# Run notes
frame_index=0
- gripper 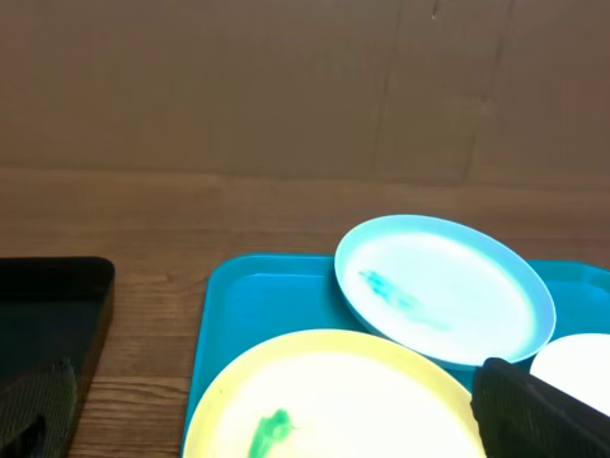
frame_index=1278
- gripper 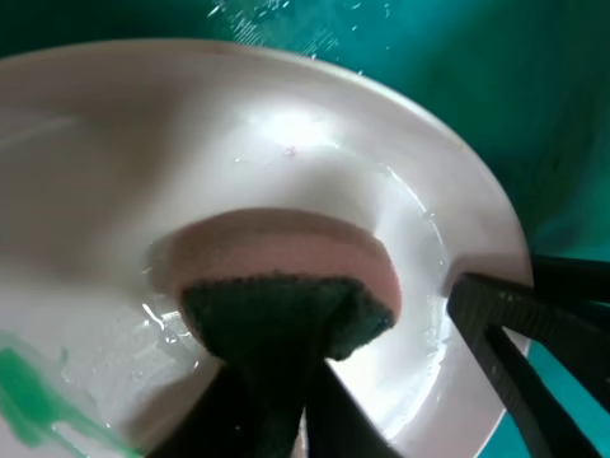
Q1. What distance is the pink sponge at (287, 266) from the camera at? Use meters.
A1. The range from the camera to the pink sponge at (287, 266) is 0.097 metres.

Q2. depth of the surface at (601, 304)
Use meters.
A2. Seen from the camera, the surface at (601, 304) lies at a depth of 0.107 metres.

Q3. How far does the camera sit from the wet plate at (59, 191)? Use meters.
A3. Measured from the camera, the wet plate at (59, 191) is 0.082 metres away.

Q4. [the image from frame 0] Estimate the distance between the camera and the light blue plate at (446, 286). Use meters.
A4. The light blue plate at (446, 286) sits 0.396 metres from the camera.

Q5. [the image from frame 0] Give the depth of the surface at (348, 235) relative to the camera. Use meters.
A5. Judging by eye, the surface at (348, 235) is 0.403 metres from the camera.

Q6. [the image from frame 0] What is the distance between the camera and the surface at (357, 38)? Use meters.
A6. From where the picture was taken, the surface at (357, 38) is about 0.544 metres away.

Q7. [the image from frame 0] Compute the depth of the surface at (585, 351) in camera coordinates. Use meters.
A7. Looking through the camera, the surface at (585, 351) is about 0.324 metres away.

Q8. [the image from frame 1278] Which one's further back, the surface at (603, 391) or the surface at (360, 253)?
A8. As for the surface at (603, 391) and the surface at (360, 253), the farther away is the surface at (360, 253).

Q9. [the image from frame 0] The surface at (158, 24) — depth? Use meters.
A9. From where the picture was taken, the surface at (158, 24) is about 0.514 metres away.

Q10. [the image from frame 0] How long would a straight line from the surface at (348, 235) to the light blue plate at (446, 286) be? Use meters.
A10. The light blue plate at (446, 286) lies at a distance from the surface at (348, 235) of about 0.102 metres.

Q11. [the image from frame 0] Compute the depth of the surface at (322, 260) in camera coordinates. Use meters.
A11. Seen from the camera, the surface at (322, 260) lies at a depth of 0.412 metres.

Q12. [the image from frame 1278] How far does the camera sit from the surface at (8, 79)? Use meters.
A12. Along the camera's viewing axis, the surface at (8, 79) is 0.068 metres out.

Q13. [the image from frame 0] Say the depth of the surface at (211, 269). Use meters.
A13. The surface at (211, 269) has a depth from the camera of 0.402 metres.

